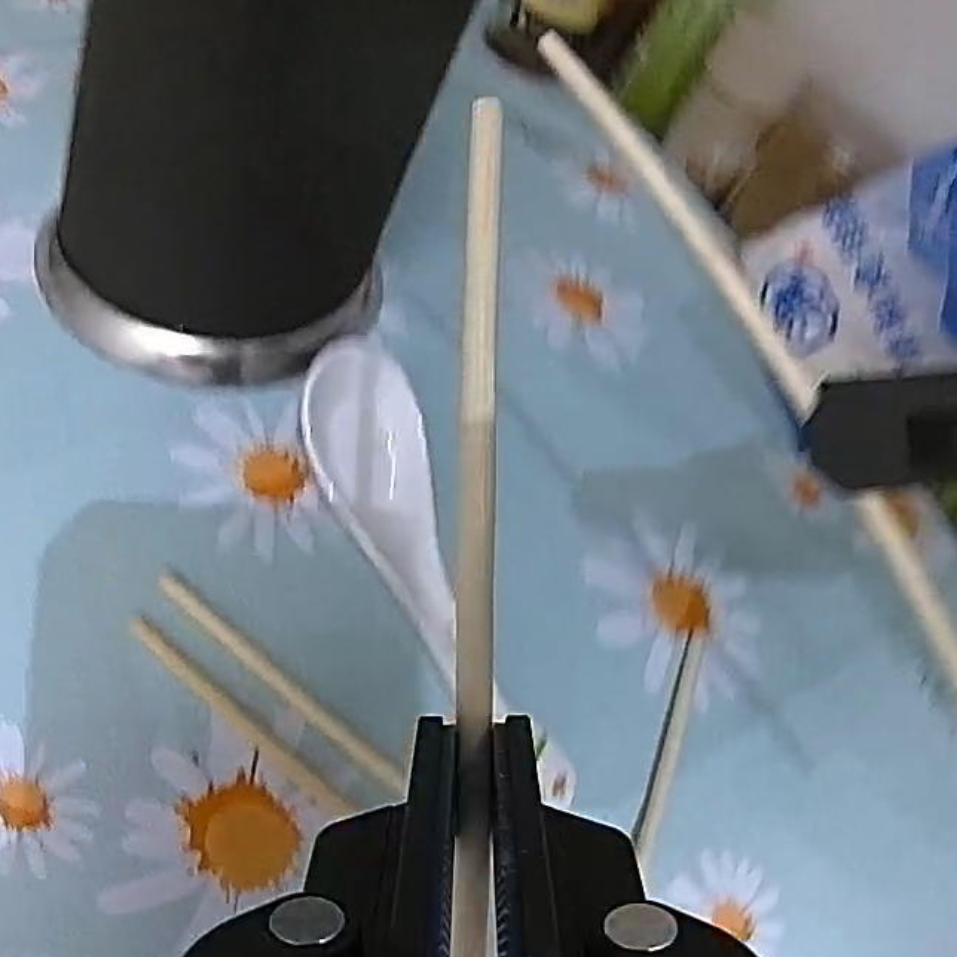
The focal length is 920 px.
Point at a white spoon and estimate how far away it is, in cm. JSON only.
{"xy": [363, 427], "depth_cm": 26.1}
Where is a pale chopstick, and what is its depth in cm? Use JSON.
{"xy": [180, 593], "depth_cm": 22.9}
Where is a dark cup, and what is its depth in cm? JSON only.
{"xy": [280, 11], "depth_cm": 18.1}
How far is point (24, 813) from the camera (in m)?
0.186
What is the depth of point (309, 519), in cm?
25.9
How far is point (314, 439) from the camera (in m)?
0.252
